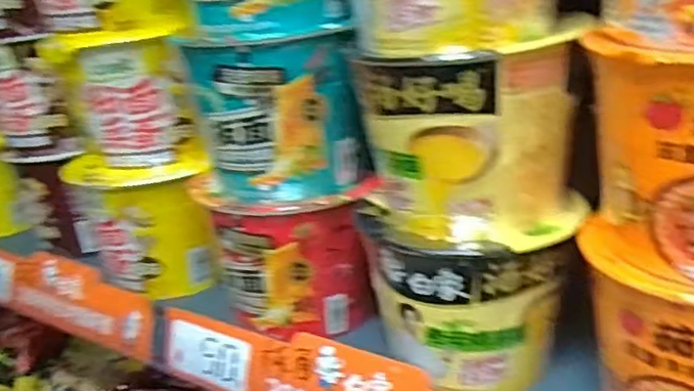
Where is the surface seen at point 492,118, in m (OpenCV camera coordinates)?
(0.072, -0.038, 0.363)

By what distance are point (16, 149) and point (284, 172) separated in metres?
0.34

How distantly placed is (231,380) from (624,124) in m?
0.33

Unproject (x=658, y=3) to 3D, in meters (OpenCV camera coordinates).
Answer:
(0.123, -0.076, 0.296)

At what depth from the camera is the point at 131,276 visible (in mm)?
588

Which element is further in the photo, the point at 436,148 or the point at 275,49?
the point at 275,49

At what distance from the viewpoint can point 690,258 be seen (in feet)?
1.07

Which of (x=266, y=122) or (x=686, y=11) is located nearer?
(x=686, y=11)

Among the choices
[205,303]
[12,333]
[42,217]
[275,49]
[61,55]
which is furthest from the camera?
[12,333]

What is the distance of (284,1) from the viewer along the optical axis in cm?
43.0

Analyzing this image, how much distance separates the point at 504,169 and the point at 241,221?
0.602ft

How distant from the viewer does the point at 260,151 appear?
18.09 inches

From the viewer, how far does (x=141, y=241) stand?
1.829 feet

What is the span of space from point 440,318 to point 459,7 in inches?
6.78

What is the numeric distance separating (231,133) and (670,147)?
25.9cm

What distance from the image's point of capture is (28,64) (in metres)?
0.61

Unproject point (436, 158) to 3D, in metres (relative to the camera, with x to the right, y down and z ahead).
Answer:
(0.046, -0.019, 0.379)

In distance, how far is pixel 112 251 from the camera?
0.58 meters

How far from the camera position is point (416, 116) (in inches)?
14.80

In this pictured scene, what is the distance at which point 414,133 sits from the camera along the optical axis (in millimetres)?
379

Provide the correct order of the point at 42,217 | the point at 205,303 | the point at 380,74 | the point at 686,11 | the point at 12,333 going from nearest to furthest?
the point at 686,11 < the point at 380,74 < the point at 205,303 < the point at 42,217 < the point at 12,333

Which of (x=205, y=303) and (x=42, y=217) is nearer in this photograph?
(x=205, y=303)

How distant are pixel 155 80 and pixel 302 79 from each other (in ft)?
0.51
